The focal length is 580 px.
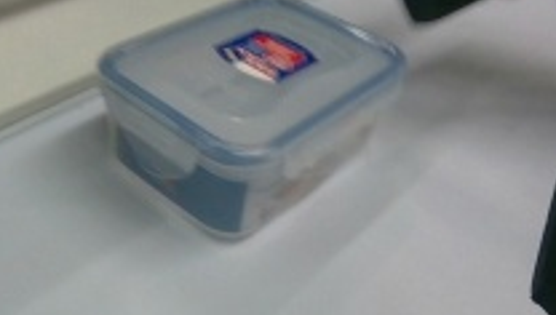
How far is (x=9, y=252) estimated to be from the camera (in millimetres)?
210

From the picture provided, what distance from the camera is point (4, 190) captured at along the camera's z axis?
234 millimetres

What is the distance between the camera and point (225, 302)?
21.2 centimetres

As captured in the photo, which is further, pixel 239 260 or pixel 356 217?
pixel 356 217

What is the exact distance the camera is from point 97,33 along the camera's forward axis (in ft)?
1.051

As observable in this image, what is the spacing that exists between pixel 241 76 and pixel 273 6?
0.070m

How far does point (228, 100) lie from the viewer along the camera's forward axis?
0.226 metres

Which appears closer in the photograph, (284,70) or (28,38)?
(284,70)

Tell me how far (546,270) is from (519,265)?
175mm

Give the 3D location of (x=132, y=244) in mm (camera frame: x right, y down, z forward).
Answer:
(-58, 35, 225)

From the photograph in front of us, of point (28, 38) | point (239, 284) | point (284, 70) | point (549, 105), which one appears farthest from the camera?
point (549, 105)

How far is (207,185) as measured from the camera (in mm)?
218

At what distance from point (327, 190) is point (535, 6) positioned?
0.308m

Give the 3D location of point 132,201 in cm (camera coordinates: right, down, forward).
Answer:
(-6.3, 1.9, 24.3)

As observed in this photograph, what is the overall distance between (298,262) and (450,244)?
6.9 centimetres

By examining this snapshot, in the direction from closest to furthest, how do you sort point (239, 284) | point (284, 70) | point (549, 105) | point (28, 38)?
1. point (239, 284)
2. point (284, 70)
3. point (28, 38)
4. point (549, 105)

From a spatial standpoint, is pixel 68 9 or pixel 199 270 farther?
pixel 68 9

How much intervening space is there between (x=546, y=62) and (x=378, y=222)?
21.8cm

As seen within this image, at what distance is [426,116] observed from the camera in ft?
1.097

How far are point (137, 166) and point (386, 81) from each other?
113 mm

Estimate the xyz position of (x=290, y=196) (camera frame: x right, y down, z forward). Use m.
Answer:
(0.004, 0.017, 0.257)

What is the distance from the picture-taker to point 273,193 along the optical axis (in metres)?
0.231

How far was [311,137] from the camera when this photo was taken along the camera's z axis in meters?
0.221
